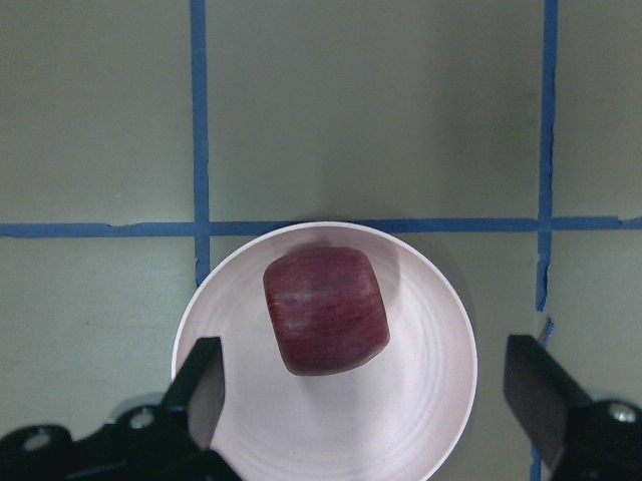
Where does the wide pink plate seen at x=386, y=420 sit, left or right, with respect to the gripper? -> Looks like right.
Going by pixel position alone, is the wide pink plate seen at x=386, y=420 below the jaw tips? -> Yes.
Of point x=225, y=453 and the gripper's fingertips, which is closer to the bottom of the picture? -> Point x=225, y=453 is nearer the bottom of the picture than the gripper's fingertips.
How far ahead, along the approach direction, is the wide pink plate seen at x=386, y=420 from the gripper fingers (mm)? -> 146 millimetres in the pointing direction.
